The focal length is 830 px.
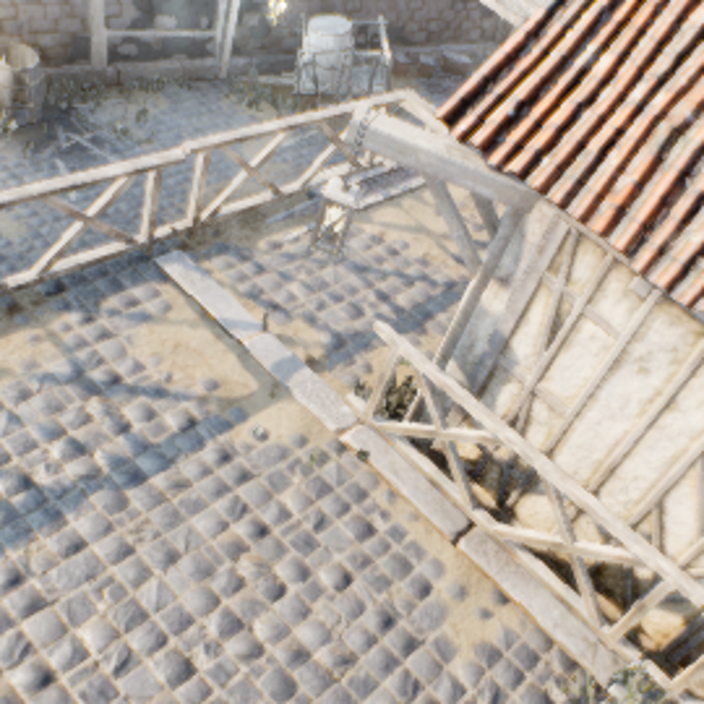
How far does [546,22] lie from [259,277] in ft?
13.5

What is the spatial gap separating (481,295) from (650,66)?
6.77ft

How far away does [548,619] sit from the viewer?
6.92m

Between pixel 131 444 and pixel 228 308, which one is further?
pixel 228 308

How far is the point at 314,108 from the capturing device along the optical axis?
19093 millimetres

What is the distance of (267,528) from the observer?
689 centimetres

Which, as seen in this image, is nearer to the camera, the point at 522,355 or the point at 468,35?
the point at 522,355

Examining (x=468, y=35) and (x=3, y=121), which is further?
(x=468, y=35)

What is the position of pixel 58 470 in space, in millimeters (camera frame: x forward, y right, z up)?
(6754, -2370, -985)

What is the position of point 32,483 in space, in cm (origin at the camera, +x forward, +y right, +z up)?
(660, -252, -107)

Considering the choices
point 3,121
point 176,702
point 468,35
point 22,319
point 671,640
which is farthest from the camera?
point 468,35

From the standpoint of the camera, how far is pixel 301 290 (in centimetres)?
921

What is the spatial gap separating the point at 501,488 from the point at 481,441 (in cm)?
72

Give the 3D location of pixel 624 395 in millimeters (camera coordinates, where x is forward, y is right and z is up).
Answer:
(6260, 2066, -346)

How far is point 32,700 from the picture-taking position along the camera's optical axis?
5434 mm

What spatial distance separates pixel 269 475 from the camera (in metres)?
7.29

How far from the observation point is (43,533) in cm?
632

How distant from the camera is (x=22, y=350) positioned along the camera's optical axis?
7545 mm

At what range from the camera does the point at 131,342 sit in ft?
26.2

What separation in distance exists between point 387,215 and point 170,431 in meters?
4.65

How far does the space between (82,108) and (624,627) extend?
14.1 metres

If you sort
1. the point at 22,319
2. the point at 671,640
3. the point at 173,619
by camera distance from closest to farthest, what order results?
the point at 173,619 < the point at 671,640 < the point at 22,319

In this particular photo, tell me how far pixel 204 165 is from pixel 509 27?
676 inches
